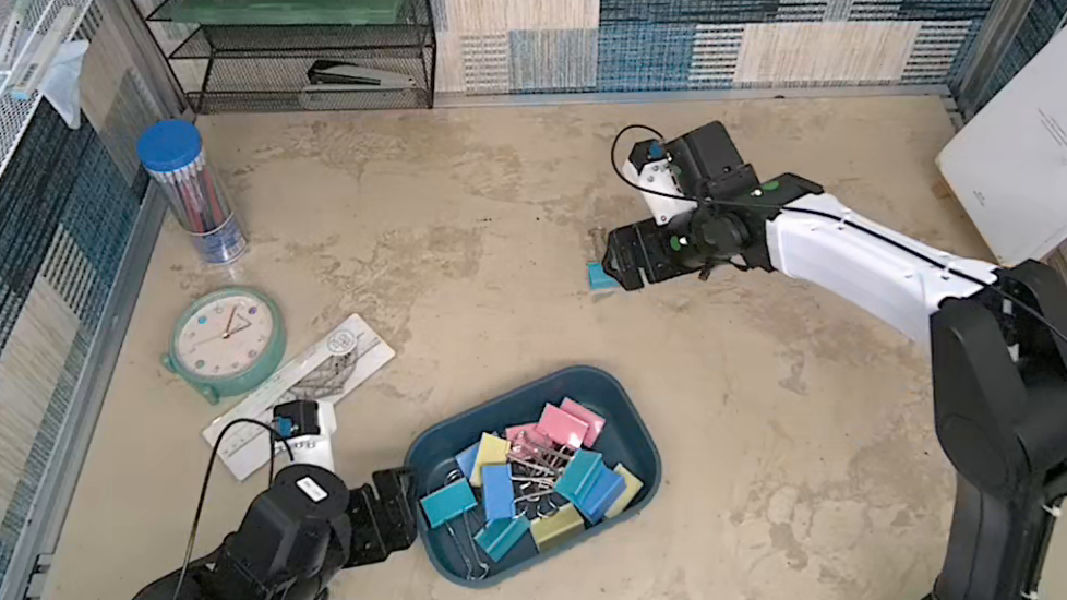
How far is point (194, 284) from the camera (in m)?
1.04
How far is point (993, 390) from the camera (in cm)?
50.5
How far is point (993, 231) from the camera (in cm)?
98.1
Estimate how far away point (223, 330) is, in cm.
95.5
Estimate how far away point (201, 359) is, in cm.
94.1
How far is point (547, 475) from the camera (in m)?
0.85
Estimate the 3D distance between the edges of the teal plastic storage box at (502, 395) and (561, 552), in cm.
16.2
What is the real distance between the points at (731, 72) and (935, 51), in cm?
29.6
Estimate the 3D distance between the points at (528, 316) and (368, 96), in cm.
36.3
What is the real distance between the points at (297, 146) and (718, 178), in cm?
66.1
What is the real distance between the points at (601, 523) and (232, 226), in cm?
56.3
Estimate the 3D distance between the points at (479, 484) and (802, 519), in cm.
33.4
